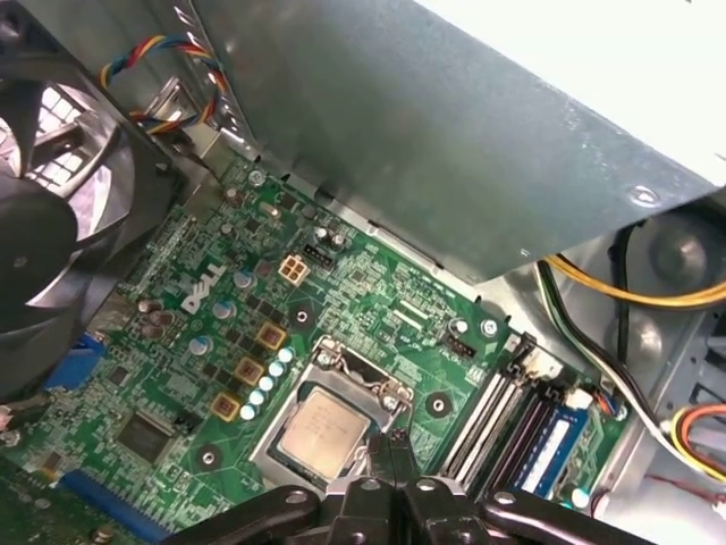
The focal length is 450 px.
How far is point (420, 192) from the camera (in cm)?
15.9
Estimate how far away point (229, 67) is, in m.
0.158
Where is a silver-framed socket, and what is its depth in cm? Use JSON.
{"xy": [340, 366], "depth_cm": 20.9}
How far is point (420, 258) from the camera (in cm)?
22.4
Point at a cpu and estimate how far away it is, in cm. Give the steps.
Location: (323, 429)
Edge pixels: (304, 464), (343, 402)
Apparent size = √((343 − 304)² + (464 − 402)²) = 73 px
Physical size ≈ 3.3 cm
Distance from the camera = focal length × physical size / apparent size = 450 × 3.3 / 73 = 20.3 cm
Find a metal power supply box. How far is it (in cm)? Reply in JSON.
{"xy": [453, 136], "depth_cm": 11.5}
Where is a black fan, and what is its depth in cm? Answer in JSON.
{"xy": [45, 216], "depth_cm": 11.5}
